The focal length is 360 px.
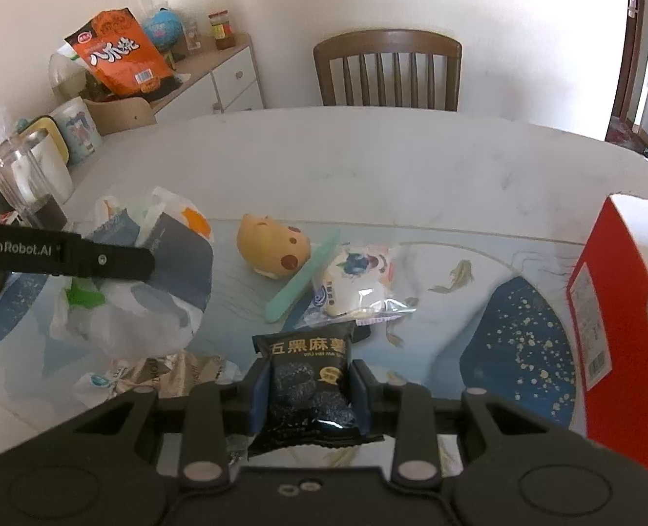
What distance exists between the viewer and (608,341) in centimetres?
19.5

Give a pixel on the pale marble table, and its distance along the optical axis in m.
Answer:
(368, 153), 0.472 m

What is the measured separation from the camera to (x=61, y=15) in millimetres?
632

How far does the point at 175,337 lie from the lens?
0.19 meters

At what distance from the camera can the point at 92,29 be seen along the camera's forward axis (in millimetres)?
527

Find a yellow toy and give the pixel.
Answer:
(273, 251)

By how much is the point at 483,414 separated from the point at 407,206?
33.4 centimetres

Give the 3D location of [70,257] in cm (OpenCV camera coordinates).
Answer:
(-10.9, -0.4, 13.0)

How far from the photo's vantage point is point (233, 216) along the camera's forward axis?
1.351 ft

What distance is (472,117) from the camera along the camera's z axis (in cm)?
52.8

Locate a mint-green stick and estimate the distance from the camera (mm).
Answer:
(305,272), 301 mm

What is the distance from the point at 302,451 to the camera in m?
0.21

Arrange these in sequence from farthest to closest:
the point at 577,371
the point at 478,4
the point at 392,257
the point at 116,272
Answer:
the point at 478,4 > the point at 392,257 > the point at 577,371 > the point at 116,272

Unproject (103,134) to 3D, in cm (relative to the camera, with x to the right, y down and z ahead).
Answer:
(-51.5, -31.2, 70.9)

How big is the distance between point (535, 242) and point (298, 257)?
24.2cm

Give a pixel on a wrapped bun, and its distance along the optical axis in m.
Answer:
(353, 275), 0.271 m

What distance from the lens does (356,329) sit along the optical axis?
288 mm

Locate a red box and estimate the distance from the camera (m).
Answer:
[621,318], 0.182 m

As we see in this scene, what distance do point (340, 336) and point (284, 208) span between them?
0.907 ft

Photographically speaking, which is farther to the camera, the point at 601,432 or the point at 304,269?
the point at 304,269

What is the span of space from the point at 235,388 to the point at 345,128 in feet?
1.62

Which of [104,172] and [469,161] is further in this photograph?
[104,172]
